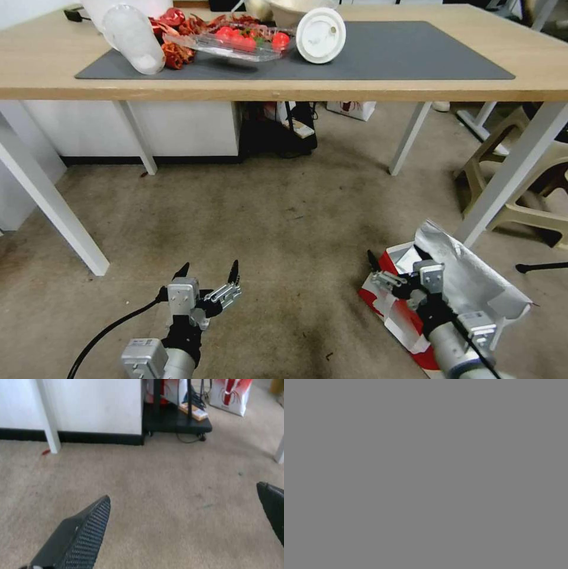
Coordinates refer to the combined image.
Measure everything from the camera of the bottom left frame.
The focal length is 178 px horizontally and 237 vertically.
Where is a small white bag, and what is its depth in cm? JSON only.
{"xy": [232, 383], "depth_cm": 132.2}
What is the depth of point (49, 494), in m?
0.686
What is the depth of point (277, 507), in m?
0.097
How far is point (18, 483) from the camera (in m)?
0.710
